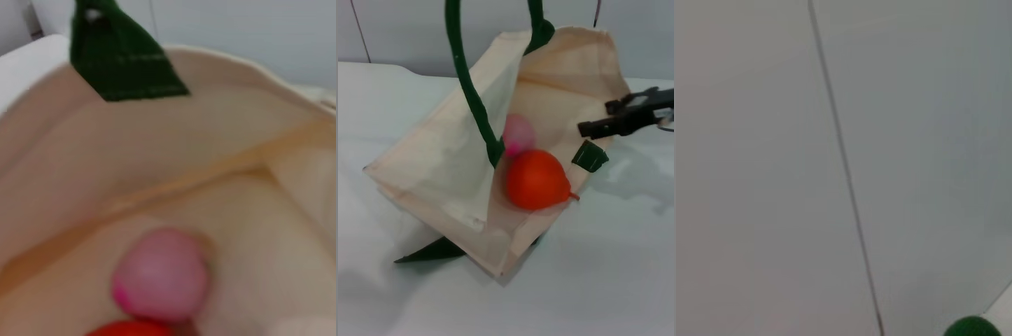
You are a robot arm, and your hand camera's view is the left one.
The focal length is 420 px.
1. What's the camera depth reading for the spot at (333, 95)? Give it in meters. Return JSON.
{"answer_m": 0.354}
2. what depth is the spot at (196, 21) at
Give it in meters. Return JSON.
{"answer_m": 0.447}
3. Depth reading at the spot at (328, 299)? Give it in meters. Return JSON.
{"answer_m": 0.299}
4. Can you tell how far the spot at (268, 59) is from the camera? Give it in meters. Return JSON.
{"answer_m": 0.394}
